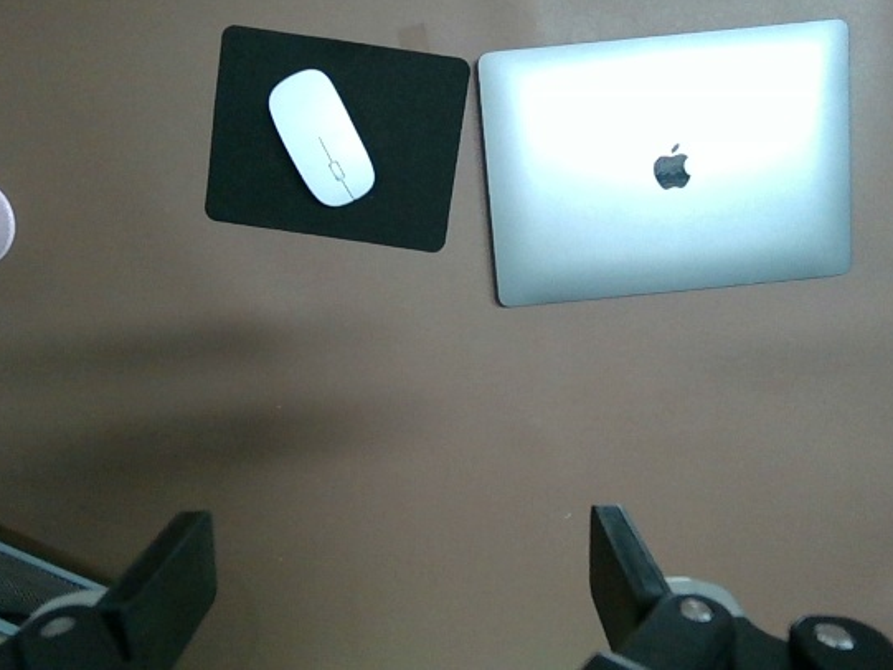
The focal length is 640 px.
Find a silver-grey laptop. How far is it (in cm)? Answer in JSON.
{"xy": [680, 162], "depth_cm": 53.0}
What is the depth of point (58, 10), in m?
0.519
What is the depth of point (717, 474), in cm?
57.4
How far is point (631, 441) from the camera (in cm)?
57.0
